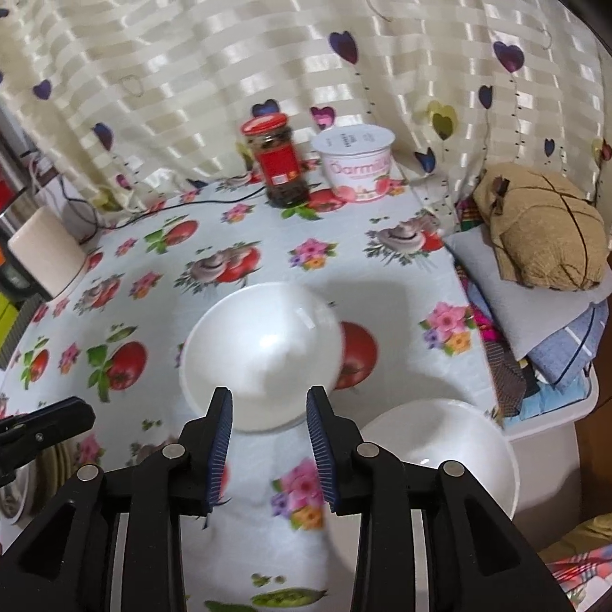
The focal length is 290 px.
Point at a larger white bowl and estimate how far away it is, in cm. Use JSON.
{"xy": [262, 358], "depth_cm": 22.0}
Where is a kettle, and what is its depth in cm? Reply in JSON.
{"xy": [32, 254], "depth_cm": 41.2}
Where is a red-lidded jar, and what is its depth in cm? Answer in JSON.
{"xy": [279, 160], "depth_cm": 34.5}
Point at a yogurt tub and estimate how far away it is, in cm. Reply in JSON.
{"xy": [357, 165], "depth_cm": 31.4}
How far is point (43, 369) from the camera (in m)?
0.384
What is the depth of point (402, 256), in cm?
28.5
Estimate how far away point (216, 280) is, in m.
0.356
